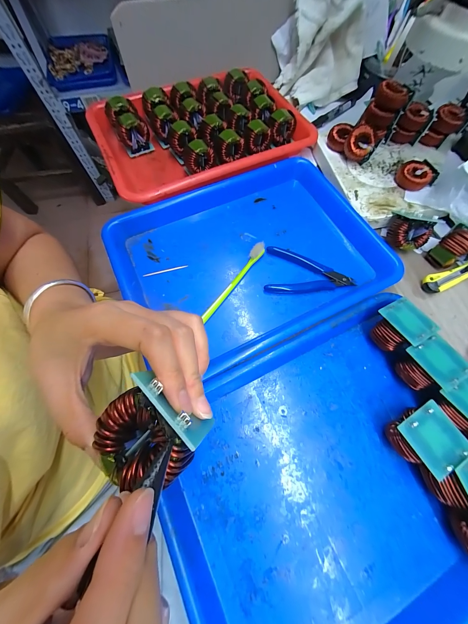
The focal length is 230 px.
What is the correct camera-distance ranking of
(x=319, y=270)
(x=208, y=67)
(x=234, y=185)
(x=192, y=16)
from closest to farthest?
(x=319, y=270)
(x=234, y=185)
(x=192, y=16)
(x=208, y=67)

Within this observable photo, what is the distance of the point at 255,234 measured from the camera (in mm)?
340

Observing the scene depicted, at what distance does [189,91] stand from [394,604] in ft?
2.279

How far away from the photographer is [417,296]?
12.44 inches

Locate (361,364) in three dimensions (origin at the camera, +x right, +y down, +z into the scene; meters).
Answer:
(0.150, 0.061, 0.271)

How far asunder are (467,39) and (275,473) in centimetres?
44.8

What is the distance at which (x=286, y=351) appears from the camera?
0.257 meters

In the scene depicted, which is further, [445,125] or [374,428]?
[445,125]

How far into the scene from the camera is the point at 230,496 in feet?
0.735

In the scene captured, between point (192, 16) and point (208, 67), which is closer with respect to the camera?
point (192, 16)

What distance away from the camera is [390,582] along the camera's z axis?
20.4cm

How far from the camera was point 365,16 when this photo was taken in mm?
384

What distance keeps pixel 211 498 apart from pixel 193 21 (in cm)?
75.3

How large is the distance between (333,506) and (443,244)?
0.335 metres

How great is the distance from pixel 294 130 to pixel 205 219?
0.743ft

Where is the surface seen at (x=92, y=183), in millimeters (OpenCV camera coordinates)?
(-778, -710, 1264)

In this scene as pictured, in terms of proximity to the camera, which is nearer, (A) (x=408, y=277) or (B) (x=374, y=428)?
(B) (x=374, y=428)

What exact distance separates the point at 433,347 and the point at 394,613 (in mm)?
222

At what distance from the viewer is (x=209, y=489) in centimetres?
22.5

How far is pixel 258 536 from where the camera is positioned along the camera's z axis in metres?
0.214

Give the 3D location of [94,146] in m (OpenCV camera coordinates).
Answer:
(-0.662, -0.794, 1.089)

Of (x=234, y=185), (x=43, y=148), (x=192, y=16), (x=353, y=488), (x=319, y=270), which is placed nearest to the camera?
(x=353, y=488)

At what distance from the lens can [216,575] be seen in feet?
0.673
